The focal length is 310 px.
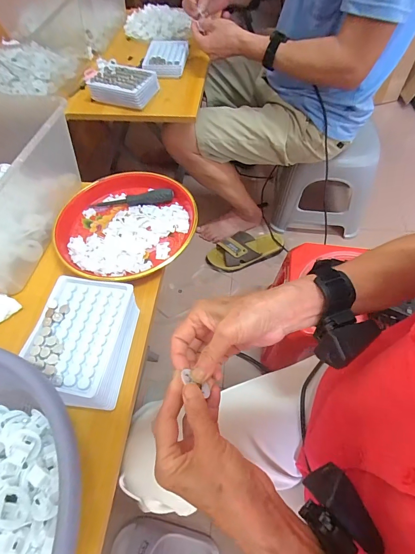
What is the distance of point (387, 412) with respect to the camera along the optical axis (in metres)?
0.263

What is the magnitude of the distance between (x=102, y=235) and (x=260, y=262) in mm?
662

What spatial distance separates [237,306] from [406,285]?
0.189 metres

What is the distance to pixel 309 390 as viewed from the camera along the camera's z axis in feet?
1.311

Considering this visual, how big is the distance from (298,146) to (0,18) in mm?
789

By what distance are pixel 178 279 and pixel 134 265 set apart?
0.574 meters

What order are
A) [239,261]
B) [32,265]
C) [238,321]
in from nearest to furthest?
[238,321] < [32,265] < [239,261]

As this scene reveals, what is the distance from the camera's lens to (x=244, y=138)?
775 mm

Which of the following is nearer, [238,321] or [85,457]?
[238,321]

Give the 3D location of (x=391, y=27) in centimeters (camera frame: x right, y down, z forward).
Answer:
(33.4, -45.1, 56.1)

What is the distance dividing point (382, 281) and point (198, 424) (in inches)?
9.09

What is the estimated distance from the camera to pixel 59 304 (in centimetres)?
36.4

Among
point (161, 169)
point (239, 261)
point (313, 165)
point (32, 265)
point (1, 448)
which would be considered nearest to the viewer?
point (1, 448)

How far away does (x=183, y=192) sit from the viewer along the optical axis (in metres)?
0.532

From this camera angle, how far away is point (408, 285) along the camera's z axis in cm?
33.1

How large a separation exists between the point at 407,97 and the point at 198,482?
200.2cm

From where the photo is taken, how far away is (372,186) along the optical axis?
97.2cm

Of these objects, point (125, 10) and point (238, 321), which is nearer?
point (238, 321)

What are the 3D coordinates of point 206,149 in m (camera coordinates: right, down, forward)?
(-0.003, -0.333, 0.811)

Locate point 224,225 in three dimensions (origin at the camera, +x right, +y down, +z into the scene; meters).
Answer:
(0.061, -0.185, 1.107)

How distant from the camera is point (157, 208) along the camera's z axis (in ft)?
1.728

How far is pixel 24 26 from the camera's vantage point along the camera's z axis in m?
0.762

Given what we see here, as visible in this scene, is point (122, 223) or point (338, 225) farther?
point (338, 225)
